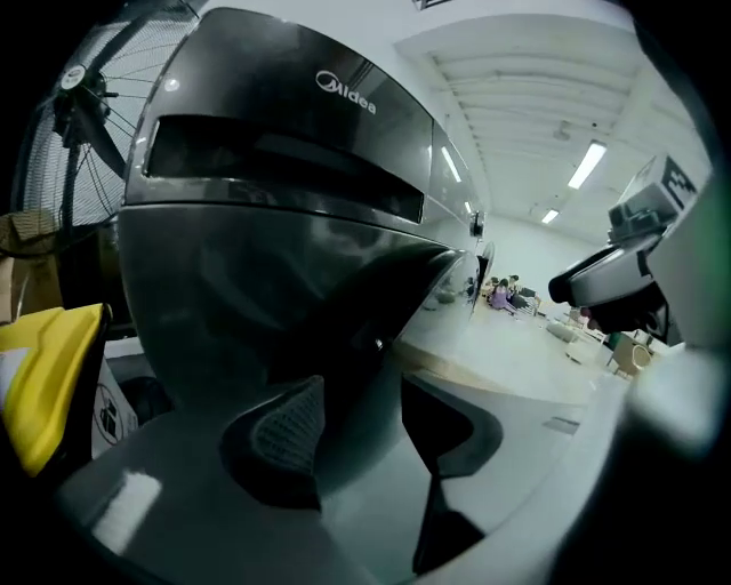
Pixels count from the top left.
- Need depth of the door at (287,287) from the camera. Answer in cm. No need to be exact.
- 9cm
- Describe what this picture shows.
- A fisheye view past black gripper fingers shows a large, dark, glossy Midea appliance in a white room, with a yellow object on the left and people sitting in the distance.
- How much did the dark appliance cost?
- Can't tell from the photo.
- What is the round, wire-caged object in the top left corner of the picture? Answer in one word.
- Fan
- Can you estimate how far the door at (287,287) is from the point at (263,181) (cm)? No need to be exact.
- 6cm
